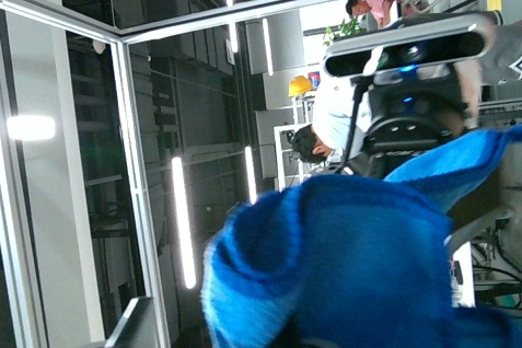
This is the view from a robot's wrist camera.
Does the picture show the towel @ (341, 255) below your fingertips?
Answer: No.
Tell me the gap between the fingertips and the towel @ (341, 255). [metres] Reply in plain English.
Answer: The towel @ (341, 255) is 0.061 m away.
